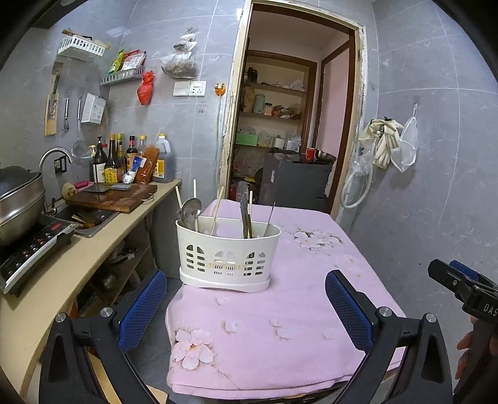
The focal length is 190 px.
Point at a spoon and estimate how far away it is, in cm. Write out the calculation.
Position in the image: (190, 211)
Opposite edges: (185, 223), (196, 198)
Size in pixels = sqrt((196 - 185)^2 + (223 - 198)^2) = 27 px
Actual size ≈ 4.9 cm
Depth = focal length * actual size / size in pixels = 190 * 4.9 / 27 = 34.5 cm
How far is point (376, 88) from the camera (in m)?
0.745
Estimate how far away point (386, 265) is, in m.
0.734
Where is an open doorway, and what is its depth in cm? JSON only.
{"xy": [296, 124], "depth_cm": 207.5}
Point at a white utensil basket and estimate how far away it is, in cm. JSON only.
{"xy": [227, 255], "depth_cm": 32.0}
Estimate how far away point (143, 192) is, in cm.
68.6
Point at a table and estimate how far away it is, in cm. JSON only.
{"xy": [280, 373], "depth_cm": 19.3}
